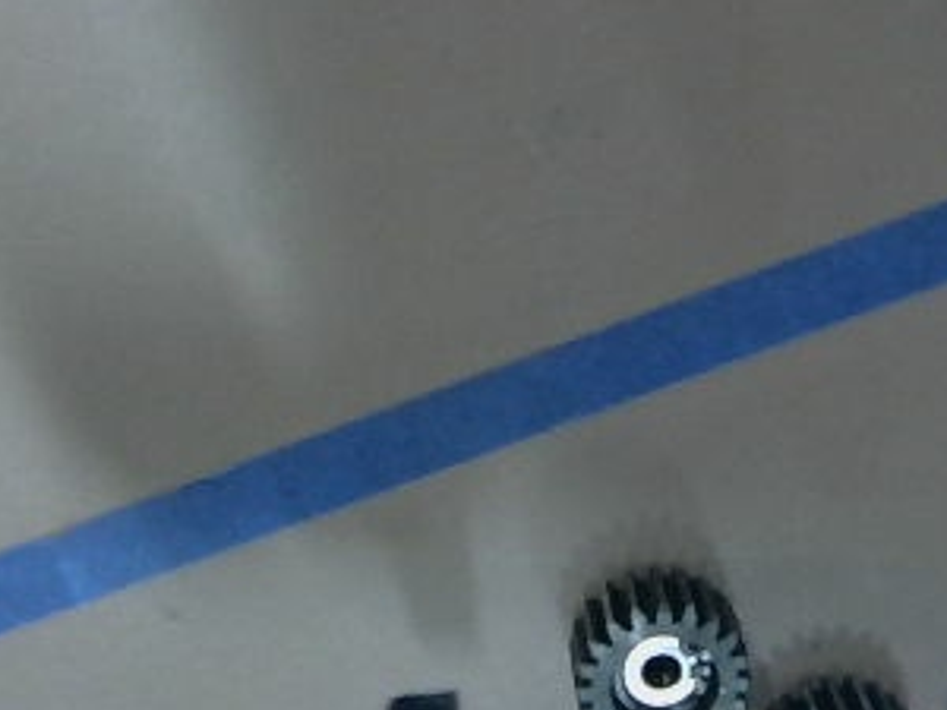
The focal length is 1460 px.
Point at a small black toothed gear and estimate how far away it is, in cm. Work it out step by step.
Pixel: (661, 657)
Edges: (572, 664), (746, 664)
Size in pixels = 746 - 572 = 174 px
Physical size: about 2.2 cm
Distance = focal length * physical size / size in pixels = 1460 * 2.2 / 174 = 18.5 cm
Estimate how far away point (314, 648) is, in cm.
18.1
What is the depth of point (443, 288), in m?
0.172
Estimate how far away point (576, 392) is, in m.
0.176
